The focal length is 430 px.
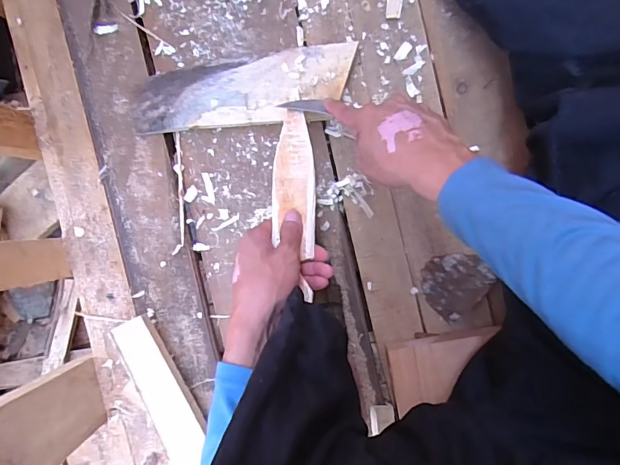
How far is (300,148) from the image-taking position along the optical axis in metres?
0.490

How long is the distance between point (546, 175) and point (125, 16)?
52.8 centimetres

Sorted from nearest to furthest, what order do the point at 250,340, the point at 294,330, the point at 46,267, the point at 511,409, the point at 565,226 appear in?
1. the point at 565,226
2. the point at 294,330
3. the point at 250,340
4. the point at 511,409
5. the point at 46,267

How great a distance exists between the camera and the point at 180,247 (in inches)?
21.85

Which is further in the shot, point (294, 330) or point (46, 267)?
point (46, 267)

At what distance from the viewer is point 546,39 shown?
41.1 cm

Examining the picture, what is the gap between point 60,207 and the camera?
563 millimetres

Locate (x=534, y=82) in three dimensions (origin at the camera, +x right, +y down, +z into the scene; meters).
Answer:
(0.231, -0.155, 0.440)

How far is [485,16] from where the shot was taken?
453 millimetres

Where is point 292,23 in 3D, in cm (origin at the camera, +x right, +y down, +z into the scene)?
(-2.2, -26.4, 54.2)

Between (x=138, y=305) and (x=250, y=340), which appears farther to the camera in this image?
(x=138, y=305)

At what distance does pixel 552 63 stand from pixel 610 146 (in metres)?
0.109

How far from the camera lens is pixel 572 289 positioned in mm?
276

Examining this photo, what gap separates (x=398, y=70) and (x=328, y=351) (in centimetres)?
36.0

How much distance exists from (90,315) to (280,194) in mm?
316

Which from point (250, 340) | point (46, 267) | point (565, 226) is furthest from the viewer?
point (46, 267)

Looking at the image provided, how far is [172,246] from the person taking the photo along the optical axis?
1.819 ft

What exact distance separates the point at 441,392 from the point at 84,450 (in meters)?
0.474

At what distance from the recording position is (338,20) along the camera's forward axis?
543mm

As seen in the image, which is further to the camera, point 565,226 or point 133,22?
point 133,22

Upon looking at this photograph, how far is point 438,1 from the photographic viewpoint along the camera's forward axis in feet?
1.756

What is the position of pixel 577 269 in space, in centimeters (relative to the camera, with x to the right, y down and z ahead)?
(17.2, 2.3, 27.4)

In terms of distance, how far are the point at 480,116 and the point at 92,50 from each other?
1.630 feet
